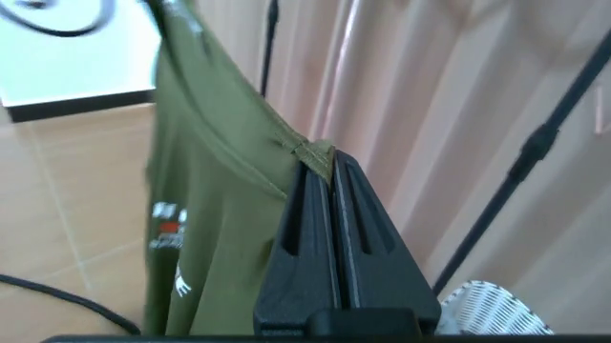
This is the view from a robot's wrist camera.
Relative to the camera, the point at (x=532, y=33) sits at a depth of 55.9 cm.
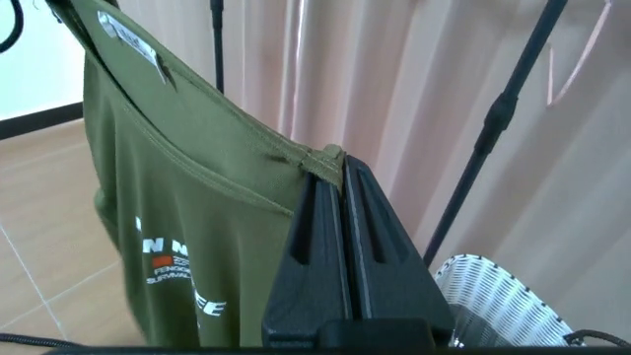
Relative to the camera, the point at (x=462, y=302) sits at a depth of 74.5 cm.
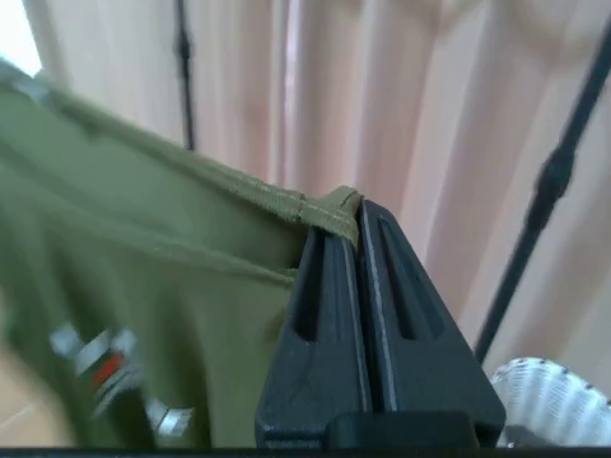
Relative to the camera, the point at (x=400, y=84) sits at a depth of 67.1 cm.
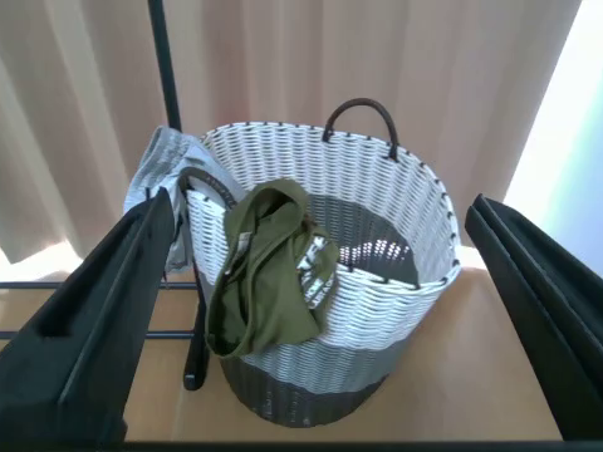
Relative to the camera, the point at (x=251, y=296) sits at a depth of 46.4 cm.
